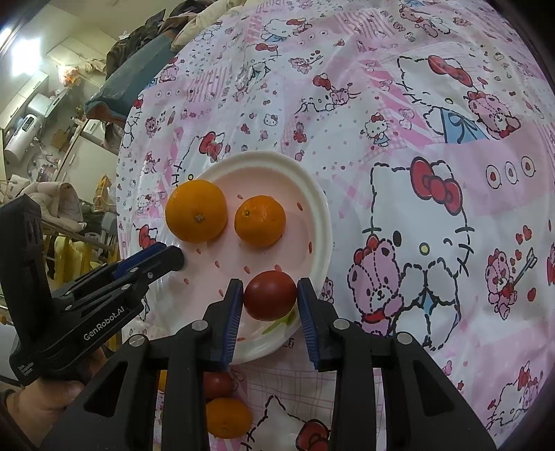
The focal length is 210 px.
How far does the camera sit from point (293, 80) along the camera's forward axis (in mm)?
226

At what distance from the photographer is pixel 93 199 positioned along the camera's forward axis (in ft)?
4.895

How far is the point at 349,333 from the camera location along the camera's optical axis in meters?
0.067

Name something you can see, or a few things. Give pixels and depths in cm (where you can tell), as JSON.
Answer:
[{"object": "red fruit", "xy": [271, 295], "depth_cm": 10.8}, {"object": "small orange", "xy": [260, 220], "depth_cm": 16.4}, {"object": "white cylindrical water heater", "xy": [23, 137]}, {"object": "white plate", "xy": [320, 222], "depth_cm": 14.6}]

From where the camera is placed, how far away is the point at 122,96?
0.323 meters

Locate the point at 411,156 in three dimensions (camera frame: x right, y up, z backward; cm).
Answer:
(10.5, 5.5, -12.6)

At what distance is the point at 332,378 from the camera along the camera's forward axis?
0.390 ft

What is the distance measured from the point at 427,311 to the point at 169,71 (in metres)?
0.574

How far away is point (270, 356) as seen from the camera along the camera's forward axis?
14.8cm

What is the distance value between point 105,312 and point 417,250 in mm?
187

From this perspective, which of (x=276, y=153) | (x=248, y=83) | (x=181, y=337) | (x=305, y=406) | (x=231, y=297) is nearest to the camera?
(x=181, y=337)

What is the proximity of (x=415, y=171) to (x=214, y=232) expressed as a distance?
0.180m

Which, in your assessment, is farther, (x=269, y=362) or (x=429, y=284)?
(x=269, y=362)

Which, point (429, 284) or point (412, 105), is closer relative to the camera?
point (429, 284)

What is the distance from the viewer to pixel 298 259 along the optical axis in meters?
0.164

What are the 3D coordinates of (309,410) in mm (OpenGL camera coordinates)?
(30, -134, -116)

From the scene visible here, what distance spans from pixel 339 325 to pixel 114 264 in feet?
0.627

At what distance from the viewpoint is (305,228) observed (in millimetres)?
166
